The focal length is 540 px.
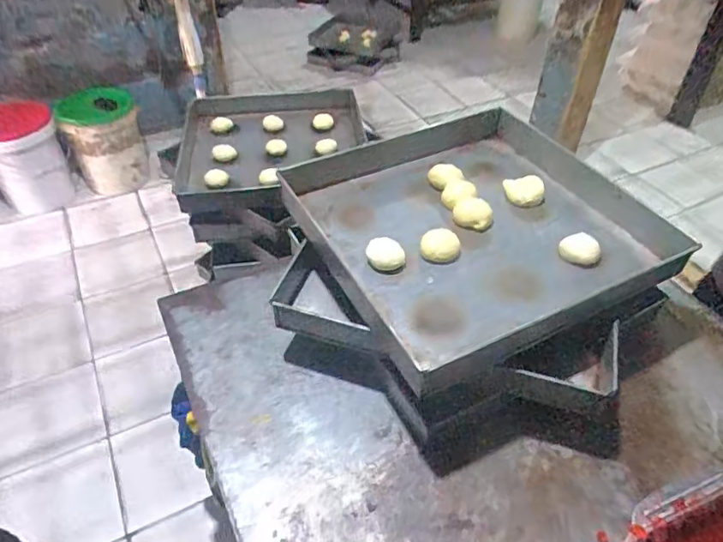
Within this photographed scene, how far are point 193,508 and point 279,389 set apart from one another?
75.2 cm

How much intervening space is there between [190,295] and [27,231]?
1.631m

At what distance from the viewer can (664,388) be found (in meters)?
0.759

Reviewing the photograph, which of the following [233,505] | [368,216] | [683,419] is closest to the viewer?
[233,505]

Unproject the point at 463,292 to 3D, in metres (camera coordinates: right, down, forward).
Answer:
(0.142, 0.029, 0.747)

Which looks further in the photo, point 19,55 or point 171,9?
point 19,55

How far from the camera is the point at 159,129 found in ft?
6.914

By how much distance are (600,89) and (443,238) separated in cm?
211.8

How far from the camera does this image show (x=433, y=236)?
2.591 feet

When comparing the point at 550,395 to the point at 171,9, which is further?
the point at 171,9

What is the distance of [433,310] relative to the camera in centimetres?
72.4

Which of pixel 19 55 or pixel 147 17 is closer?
pixel 147 17

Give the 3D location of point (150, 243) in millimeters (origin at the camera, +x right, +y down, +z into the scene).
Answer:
(-780, -100, 1978)

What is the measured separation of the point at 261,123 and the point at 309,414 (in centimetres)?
87.8

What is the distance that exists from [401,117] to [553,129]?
2.863ft

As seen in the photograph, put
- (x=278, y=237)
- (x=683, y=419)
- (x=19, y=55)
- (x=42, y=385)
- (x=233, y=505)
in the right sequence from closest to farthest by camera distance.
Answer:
1. (x=233, y=505)
2. (x=683, y=419)
3. (x=278, y=237)
4. (x=42, y=385)
5. (x=19, y=55)

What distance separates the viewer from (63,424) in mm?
1598

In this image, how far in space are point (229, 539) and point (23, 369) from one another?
0.978 m

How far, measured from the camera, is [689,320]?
2.858 feet

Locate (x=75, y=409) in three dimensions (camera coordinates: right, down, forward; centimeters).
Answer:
(-87.4, 42.3, 163.9)

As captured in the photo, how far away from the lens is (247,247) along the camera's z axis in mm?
1267

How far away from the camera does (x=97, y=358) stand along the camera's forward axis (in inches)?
68.34

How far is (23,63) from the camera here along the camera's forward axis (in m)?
2.303
